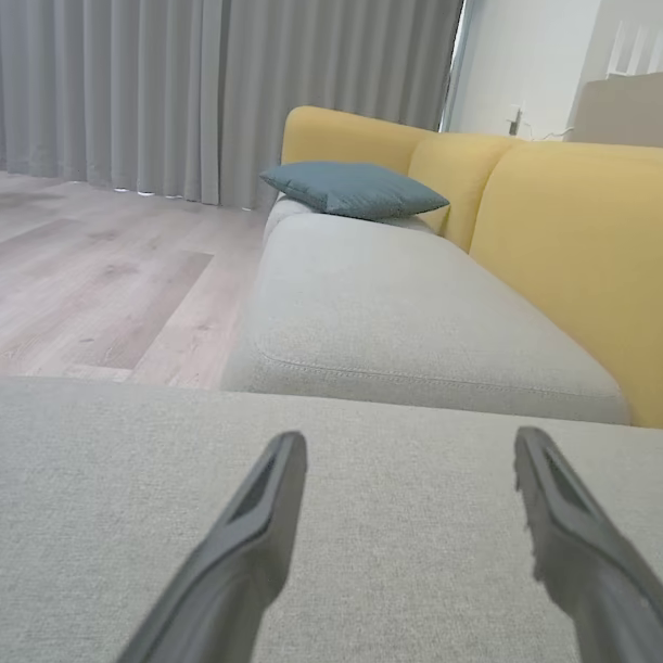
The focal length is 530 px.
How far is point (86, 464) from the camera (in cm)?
32.8
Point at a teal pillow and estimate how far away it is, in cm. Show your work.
Location: (356, 190)
Edge pixels: (274, 187), (436, 193)
Size in the image = √((436 - 274)² + (193 - 187)²) = 162 px
Real size ≈ 54.1 cm
Depth = focal length · real size / size in the image = 530 · 54.1 / 162 = 177.0 cm
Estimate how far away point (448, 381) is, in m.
0.675
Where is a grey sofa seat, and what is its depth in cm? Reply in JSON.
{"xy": [385, 323], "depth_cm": 72.6}
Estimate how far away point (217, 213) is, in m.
3.178
